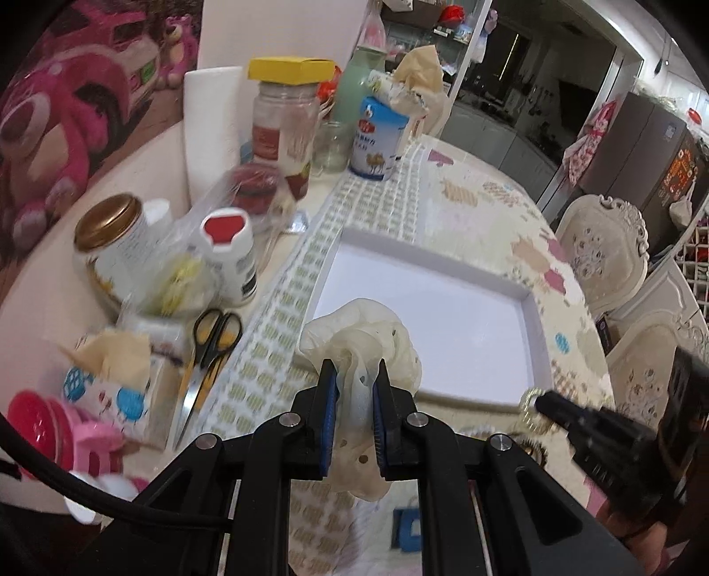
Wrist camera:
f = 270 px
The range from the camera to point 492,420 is 282 mm.
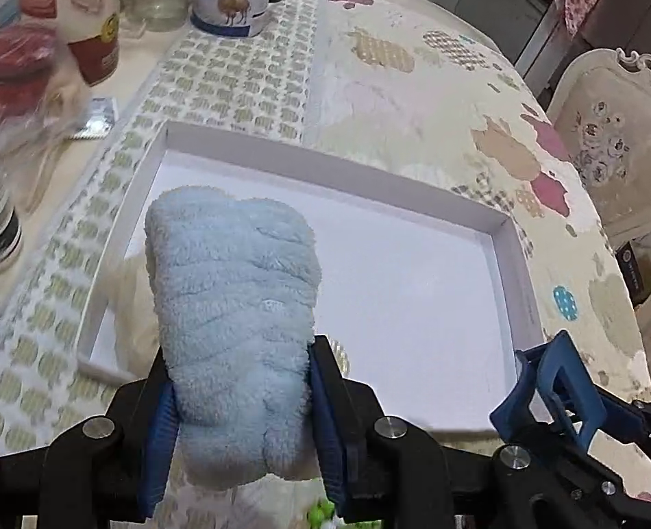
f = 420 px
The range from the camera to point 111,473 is 65 mm.
